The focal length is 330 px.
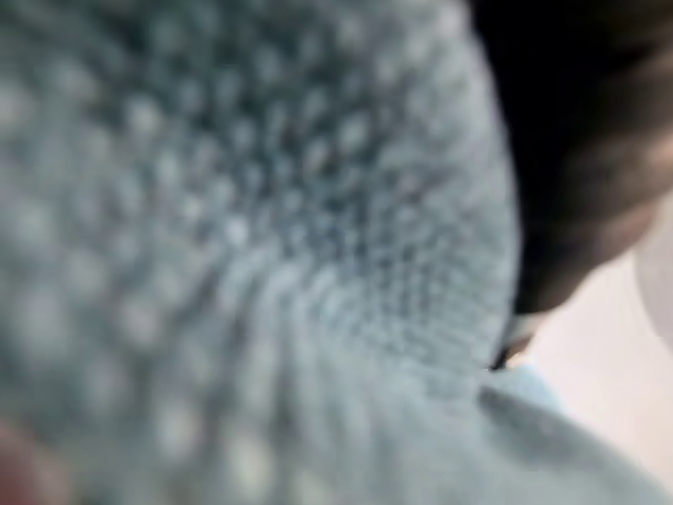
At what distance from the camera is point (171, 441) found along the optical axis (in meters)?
0.036

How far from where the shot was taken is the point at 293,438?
40mm

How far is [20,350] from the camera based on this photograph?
0.049 m

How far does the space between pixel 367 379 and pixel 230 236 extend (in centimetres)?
3.0

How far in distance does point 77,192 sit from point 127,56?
18mm

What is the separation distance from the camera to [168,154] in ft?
0.150

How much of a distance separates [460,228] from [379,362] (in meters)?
0.026

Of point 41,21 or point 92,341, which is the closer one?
point 41,21

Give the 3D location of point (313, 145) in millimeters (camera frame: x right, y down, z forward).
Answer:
(-4, -18, 47)

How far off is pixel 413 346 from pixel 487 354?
0.053ft

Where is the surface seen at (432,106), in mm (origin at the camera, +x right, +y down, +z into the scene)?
(12, -23, 45)

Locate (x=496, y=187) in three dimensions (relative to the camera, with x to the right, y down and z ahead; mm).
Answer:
(24, -13, 51)

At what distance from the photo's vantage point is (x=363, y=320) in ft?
0.184

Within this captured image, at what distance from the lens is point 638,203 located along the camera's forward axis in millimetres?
60

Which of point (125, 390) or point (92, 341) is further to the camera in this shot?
point (92, 341)

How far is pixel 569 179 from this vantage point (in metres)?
0.057

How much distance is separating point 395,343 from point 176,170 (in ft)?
0.144

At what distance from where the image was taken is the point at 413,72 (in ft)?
0.141

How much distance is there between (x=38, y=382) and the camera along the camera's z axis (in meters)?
0.051

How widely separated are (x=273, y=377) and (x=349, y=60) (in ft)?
0.138
